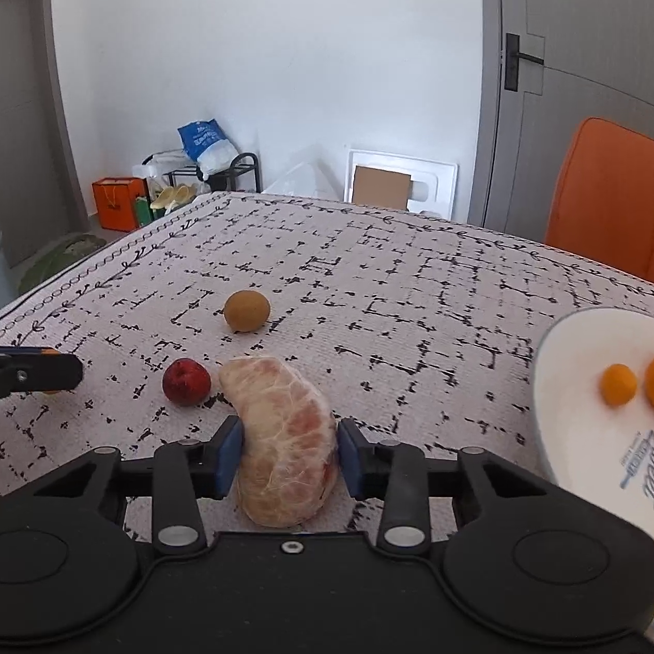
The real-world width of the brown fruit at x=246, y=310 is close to 3 centimetres.
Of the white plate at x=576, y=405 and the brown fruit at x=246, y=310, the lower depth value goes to the white plate.
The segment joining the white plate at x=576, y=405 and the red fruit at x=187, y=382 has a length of 20 centimetres.
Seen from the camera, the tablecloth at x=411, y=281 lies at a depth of 28 centimetres.
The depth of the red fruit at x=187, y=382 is 18 centimetres.
